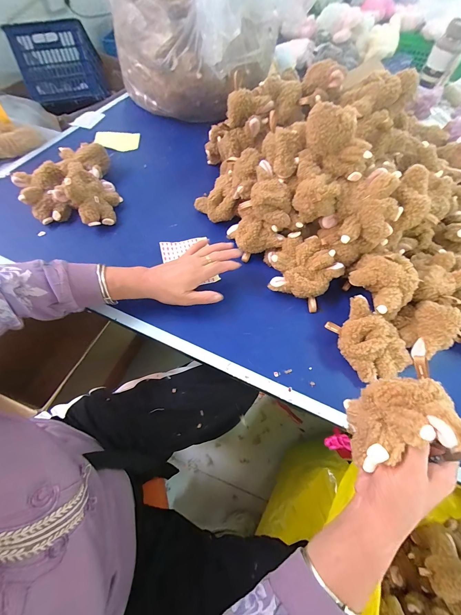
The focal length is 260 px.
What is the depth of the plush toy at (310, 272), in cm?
48.7
